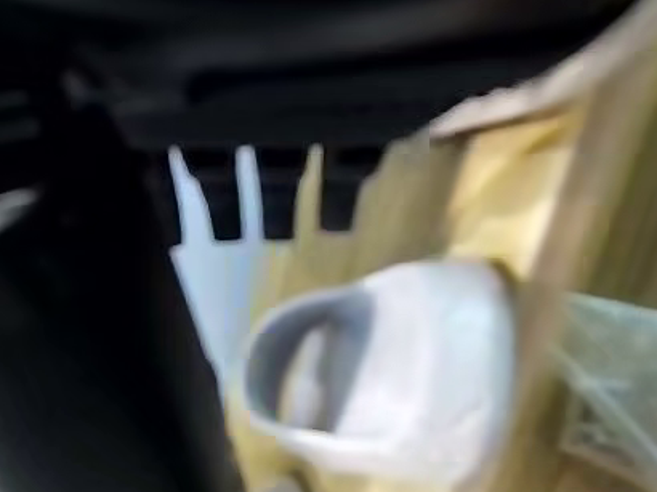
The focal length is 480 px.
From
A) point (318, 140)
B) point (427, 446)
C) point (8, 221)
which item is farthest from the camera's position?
point (427, 446)

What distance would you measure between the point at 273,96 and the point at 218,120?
10 millimetres

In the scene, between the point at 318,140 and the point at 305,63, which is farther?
the point at 318,140

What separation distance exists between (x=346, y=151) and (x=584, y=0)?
55 mm

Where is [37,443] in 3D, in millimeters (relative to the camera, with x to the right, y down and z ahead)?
(-40, 27, 63)

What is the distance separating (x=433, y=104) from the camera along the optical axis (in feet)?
0.22

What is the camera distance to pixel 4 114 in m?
0.05

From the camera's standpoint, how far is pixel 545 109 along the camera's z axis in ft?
0.57

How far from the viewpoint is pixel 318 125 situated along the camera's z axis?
0.233 ft

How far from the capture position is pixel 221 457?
8.5 centimetres

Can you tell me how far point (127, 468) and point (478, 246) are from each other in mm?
158

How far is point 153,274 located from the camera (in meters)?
0.07

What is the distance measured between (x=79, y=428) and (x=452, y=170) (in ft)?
0.64

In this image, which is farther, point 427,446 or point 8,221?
point 427,446

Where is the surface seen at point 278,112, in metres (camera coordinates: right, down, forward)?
(-0.007, -0.018, 0.065)

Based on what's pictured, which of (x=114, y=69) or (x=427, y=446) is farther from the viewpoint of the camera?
(x=427, y=446)

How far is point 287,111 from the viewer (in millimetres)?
65

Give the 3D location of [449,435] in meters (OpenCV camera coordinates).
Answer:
(0.038, 0.060, 0.160)

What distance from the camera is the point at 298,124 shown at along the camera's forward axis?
0.07 m

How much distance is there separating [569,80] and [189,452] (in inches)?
5.82

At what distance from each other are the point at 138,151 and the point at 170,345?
30 millimetres

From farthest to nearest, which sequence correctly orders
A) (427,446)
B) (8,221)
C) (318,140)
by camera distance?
(427,446) → (318,140) → (8,221)

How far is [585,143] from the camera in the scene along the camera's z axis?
0.17m
